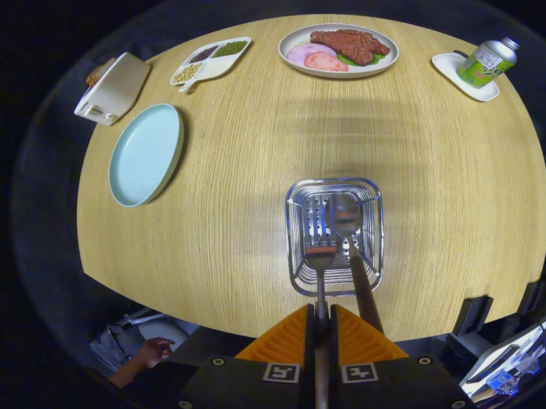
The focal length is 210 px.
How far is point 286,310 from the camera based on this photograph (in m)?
0.273

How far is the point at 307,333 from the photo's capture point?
94 mm

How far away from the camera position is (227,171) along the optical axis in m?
0.301

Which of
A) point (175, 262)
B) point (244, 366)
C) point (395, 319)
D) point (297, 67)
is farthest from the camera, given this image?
point (175, 262)

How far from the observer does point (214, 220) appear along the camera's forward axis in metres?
0.305

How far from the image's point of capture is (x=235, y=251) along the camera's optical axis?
11.63 inches

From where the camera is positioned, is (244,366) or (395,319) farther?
(395,319)

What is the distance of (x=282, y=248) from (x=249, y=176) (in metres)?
0.119

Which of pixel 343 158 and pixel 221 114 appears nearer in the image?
pixel 343 158

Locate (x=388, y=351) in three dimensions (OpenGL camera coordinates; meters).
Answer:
(0.047, -0.077, -0.063)

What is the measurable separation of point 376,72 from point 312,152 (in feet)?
0.594

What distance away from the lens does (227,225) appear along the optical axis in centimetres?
29.9

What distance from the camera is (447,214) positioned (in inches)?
8.40

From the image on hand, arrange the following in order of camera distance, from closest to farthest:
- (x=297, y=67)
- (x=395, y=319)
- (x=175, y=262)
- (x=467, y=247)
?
(x=467, y=247), (x=395, y=319), (x=297, y=67), (x=175, y=262)

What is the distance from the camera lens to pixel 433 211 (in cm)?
22.0

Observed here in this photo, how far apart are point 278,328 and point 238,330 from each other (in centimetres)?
25.9

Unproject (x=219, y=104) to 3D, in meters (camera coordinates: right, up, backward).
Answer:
(-0.098, 0.187, -0.312)

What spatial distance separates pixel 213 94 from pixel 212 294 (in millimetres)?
377

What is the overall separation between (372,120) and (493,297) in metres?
0.391

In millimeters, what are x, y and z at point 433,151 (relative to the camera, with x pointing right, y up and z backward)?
(207, 88, -219)

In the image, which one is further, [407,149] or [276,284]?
[276,284]

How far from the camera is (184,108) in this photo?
0.335 m

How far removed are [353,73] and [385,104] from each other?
0.234 feet
